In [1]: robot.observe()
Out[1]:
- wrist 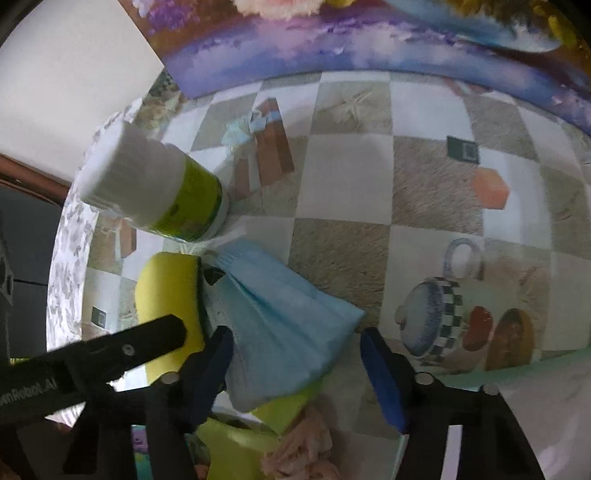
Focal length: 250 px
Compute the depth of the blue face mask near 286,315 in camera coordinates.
0.113 metres
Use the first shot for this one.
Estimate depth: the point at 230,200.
0.185 metres
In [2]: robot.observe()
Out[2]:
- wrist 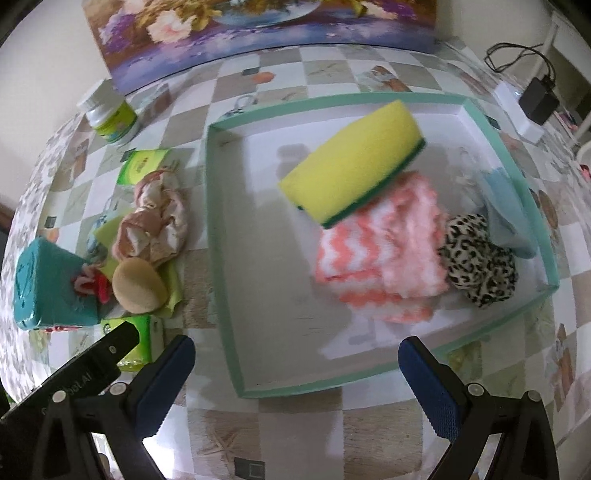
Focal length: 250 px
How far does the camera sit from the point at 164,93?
0.306 metres
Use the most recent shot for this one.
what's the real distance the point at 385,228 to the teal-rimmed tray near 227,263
0.122 metres
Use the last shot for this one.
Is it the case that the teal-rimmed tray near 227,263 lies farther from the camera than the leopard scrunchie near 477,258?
Yep
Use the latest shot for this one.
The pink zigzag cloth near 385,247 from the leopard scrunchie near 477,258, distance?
0.069 metres
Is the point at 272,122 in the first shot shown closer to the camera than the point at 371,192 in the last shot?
Nope
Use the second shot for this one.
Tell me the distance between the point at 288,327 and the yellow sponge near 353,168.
0.117 metres
